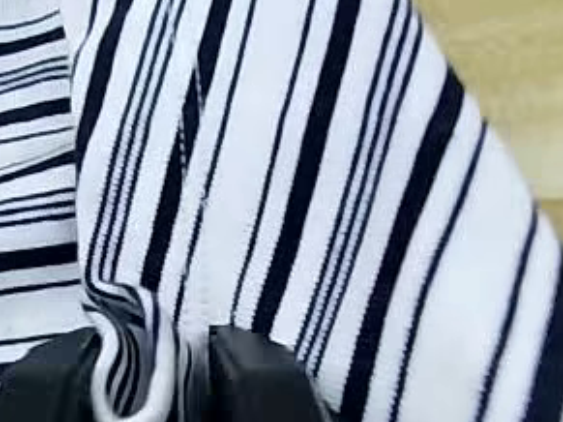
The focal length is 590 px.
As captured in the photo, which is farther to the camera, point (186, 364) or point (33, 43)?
point (33, 43)

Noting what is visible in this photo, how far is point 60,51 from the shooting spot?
0.423 ft

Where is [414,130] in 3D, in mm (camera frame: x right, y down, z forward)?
(23, -14, 114)

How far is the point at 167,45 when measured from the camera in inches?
4.84

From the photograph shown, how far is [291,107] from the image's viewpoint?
0.114 metres

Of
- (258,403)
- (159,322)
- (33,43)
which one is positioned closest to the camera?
(258,403)

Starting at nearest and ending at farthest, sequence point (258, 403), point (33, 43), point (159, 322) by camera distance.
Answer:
1. point (258, 403)
2. point (159, 322)
3. point (33, 43)

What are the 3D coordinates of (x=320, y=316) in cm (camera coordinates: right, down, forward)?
(0.6, 1.7, 9.9)

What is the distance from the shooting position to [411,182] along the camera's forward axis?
0.110 meters

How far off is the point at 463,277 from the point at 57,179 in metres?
0.079

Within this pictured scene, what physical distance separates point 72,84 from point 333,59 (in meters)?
0.054

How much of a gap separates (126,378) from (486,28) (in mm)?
91

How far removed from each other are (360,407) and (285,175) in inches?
1.67

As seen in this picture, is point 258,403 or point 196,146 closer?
point 258,403

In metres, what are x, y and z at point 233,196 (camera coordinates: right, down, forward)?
(-0.009, -0.003, 0.109)

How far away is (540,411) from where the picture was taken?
9.1 centimetres

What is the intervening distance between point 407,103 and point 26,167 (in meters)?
0.076

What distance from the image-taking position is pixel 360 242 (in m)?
0.104

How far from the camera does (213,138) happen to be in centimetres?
11.4

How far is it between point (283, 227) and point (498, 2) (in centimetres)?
5.8

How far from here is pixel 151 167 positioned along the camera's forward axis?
4.46 inches

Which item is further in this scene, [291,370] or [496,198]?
[496,198]

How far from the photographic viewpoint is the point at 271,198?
108mm
